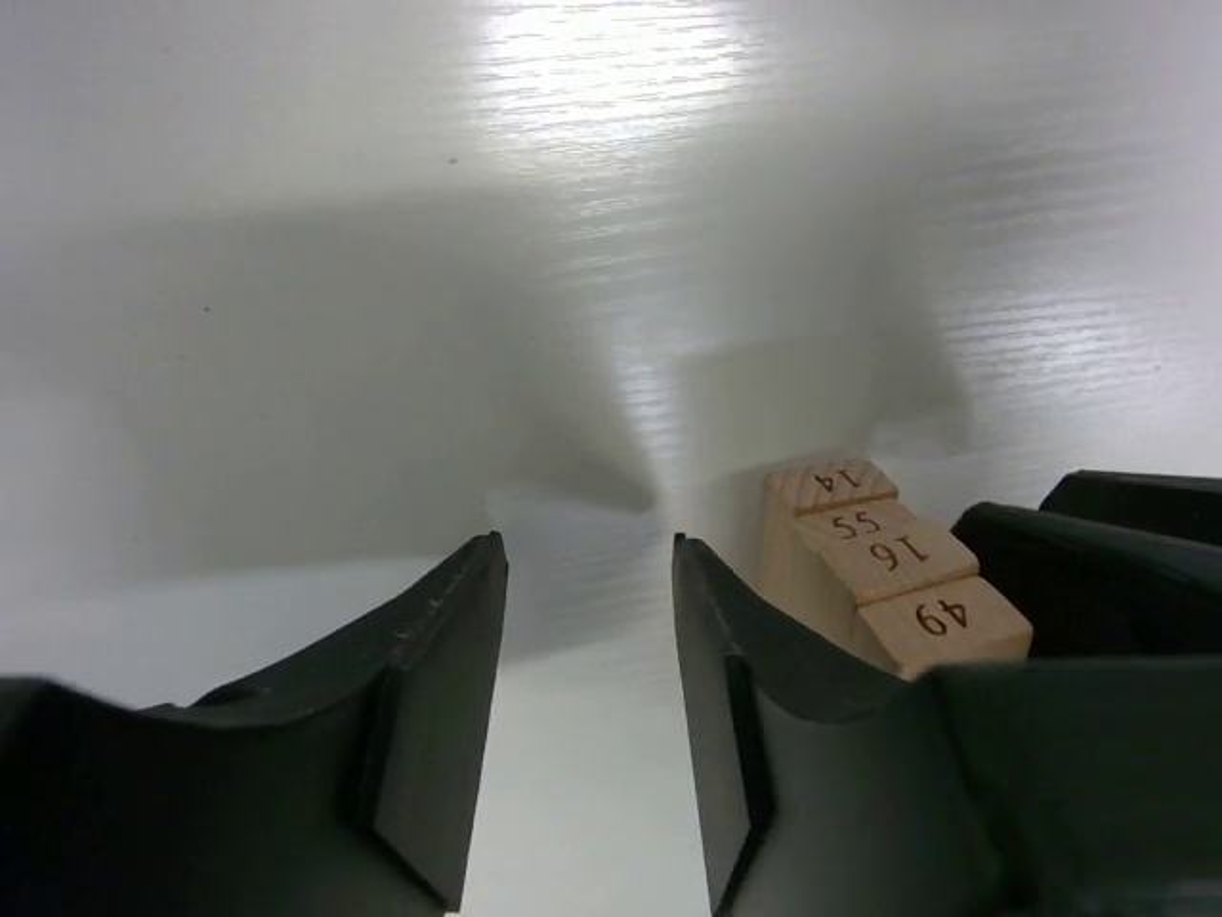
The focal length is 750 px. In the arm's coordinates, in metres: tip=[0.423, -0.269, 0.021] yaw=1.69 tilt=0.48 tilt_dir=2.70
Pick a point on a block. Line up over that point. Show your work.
Block: pixel (833, 577)
Spot straight below the gripper: (574, 529)
Error right in the image: about 0.040 m
Error up in the image: about 0.003 m
Image right, in the arm's axes = (cos(yaw), sin(yaw)) = (cos(1.69), sin(1.69)) = (-0.119, 0.993)
Image up, in the arm's axes = (-sin(yaw), cos(yaw)) = (-0.993, -0.119)
Move = error right * image right + error up * image up = 0.040 * (-0.119, 0.993) + 0.003 * (-0.993, -0.119) = (-0.008, 0.039) m
New position = tip + move = (0.423, -0.269) + (-0.008, 0.039) = (0.415, -0.230) m
Length of the move = sqrt((-0.008)^2 + 0.039^2) = 0.040 m
Lined up already (within 0.02 m)? 0.040 >= 0.02, so no
